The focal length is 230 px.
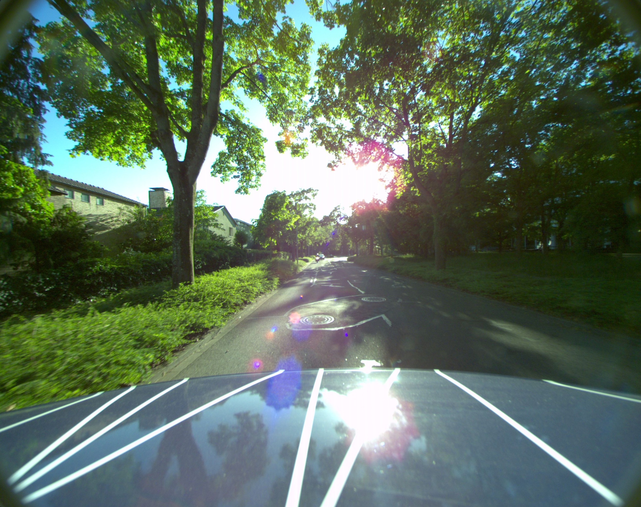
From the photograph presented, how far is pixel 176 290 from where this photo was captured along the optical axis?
5885mm

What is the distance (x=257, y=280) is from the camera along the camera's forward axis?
8.96m

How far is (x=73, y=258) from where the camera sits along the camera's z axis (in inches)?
288

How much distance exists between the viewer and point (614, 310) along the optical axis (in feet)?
14.2

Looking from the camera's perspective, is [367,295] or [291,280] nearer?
[367,295]

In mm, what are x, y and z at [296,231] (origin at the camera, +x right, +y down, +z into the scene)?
(-3345, -3261, 29622)

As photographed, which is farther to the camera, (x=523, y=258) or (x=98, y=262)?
(x=523, y=258)

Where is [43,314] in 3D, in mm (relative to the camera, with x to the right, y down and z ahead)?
(-7566, 1595, 6131)

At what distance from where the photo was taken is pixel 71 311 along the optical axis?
6548mm

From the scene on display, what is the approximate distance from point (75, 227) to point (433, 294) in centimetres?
1392

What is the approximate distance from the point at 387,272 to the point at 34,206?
1800 cm

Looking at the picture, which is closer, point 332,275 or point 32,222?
point 32,222

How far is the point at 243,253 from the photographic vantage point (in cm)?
2024

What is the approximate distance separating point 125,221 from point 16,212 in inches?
521

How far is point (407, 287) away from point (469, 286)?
3273 millimetres

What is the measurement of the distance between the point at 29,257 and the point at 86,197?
11.8m

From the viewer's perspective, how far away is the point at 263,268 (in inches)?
513

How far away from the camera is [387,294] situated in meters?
9.71

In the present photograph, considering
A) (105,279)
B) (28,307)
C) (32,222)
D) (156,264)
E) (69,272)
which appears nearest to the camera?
(28,307)

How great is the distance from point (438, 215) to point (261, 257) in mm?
21801

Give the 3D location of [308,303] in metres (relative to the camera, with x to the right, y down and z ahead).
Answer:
(-0.46, 1.63, 7.73)

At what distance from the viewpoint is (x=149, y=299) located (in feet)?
18.0

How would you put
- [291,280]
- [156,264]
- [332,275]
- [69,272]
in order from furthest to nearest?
[332,275] → [291,280] → [156,264] → [69,272]
